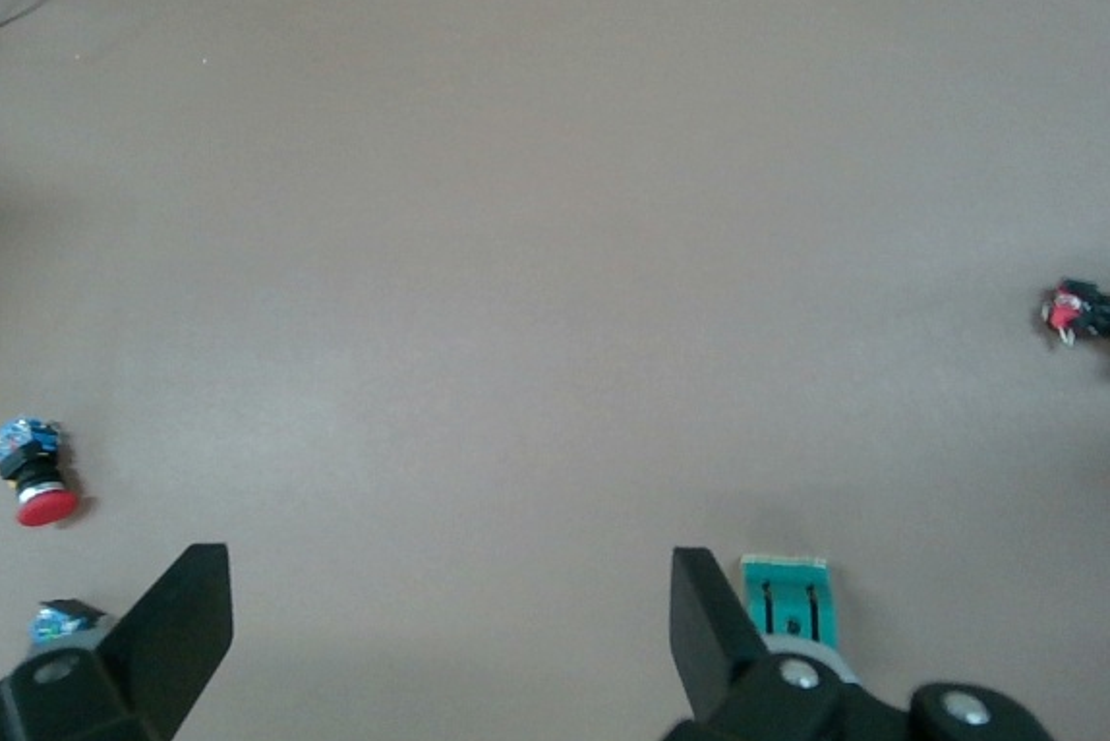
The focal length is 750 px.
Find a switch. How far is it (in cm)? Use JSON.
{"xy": [788, 596], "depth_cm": 38.3}
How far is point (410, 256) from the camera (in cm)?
53.6
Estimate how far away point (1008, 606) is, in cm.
39.6
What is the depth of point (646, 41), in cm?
52.9
